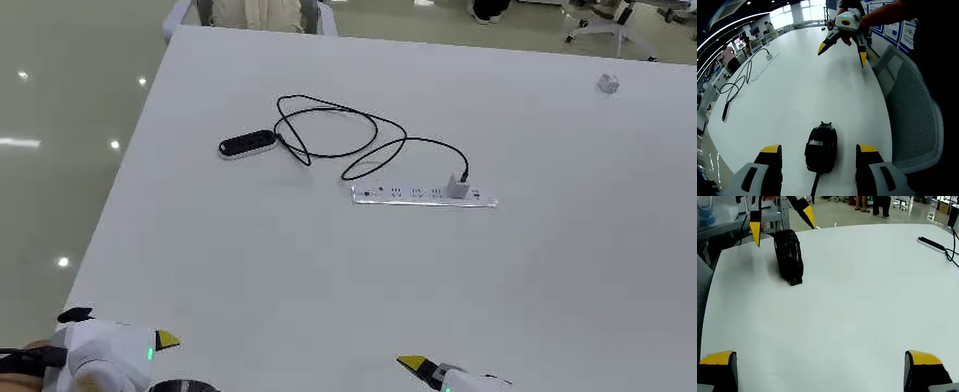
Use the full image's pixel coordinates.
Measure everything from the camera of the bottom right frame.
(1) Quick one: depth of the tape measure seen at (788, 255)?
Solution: 283 mm
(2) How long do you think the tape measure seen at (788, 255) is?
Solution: 111 mm
